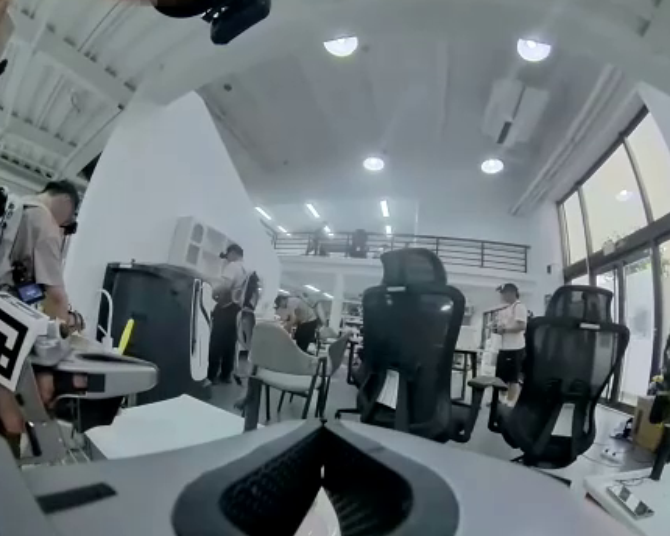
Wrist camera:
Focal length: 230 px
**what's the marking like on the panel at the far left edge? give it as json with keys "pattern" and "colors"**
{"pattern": "blocky square marker", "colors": ["black", "white"]}

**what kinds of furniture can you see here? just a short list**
office chairs, armchairs, tables

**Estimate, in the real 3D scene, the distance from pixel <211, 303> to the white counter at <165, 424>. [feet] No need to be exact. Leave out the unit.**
4

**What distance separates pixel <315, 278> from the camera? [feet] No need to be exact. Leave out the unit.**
19

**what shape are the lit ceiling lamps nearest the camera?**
round

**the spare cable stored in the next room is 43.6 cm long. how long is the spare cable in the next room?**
the spare cable is 43.6 cm long.

